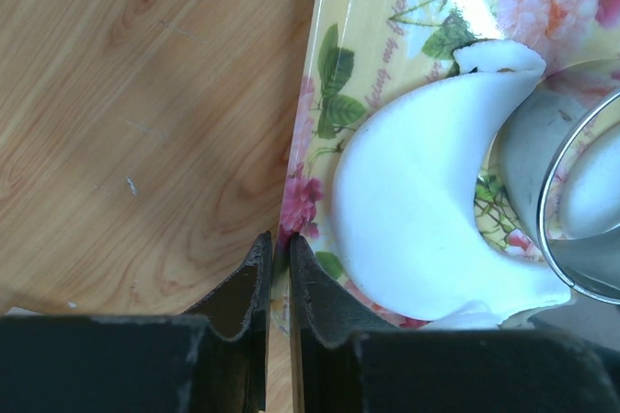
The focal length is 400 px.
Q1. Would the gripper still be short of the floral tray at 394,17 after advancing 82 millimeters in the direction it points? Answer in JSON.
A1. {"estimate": false}

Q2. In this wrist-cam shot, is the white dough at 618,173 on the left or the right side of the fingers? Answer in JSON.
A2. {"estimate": "right"}

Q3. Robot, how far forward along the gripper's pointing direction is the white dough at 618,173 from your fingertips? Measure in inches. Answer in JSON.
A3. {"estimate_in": 0.4}

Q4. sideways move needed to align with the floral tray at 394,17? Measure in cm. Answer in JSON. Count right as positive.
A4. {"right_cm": 3.4}

